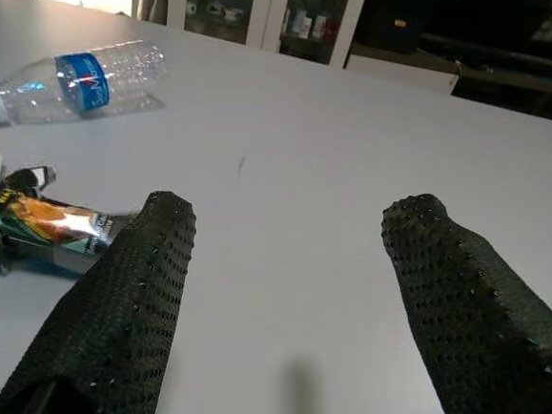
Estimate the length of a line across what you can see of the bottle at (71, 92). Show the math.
Actual size: about 5.2 cm
Edges: (64, 55), (76, 119)
Size in the image = sqrt((76 - 64)^2 + (119 - 55)^2) = 65 px
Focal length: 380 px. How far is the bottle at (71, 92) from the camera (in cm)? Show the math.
Depth = focal length * actual size / size in the image = 380 * 5.2 / 65 = 30.4 cm
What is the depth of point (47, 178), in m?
0.21
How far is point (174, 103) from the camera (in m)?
0.39
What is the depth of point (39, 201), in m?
0.18
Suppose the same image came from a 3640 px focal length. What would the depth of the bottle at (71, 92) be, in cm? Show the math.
Depth = focal length * actual size / size in the image = 3640 * 5.2 / 65 = 291.2 cm
